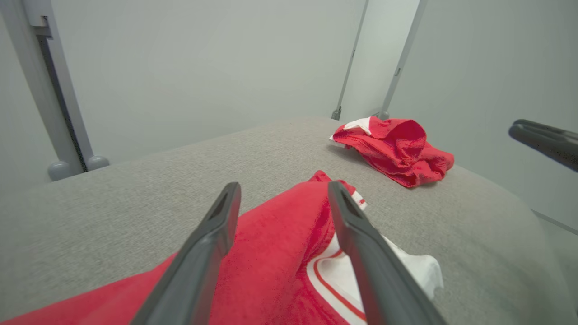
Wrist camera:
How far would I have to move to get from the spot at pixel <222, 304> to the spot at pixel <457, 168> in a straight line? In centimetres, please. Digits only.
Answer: 43.8
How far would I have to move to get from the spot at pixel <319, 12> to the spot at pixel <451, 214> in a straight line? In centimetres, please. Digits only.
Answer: 77.3
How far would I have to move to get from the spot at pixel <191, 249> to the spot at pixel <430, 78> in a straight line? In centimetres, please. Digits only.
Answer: 120.2
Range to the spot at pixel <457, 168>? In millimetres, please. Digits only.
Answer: 384
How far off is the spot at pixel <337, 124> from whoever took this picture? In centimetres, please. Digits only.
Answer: 47.2
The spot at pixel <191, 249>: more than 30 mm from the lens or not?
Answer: Yep
